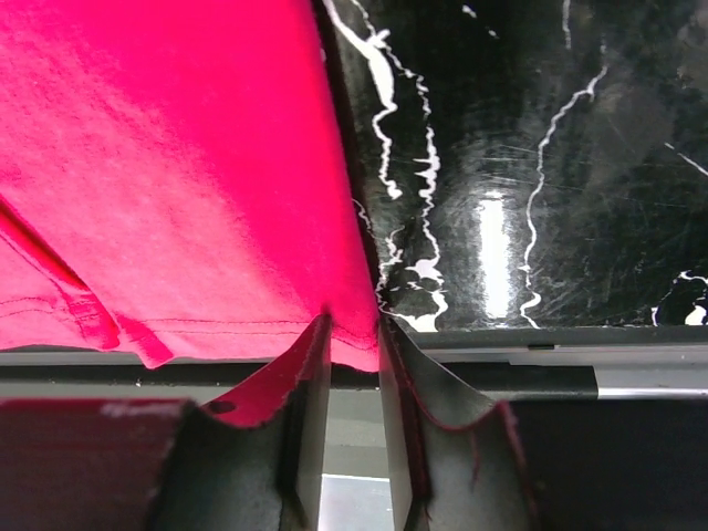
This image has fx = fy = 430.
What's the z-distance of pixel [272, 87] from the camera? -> It's 9.3 cm away.
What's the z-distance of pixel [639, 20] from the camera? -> It's 7.7 cm away.
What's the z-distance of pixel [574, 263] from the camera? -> It's 12.3 cm away.
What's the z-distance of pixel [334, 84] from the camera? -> It's 9.4 cm away.
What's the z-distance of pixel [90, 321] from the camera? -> It's 16.4 cm away.
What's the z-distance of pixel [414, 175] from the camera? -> It's 10.9 cm away.
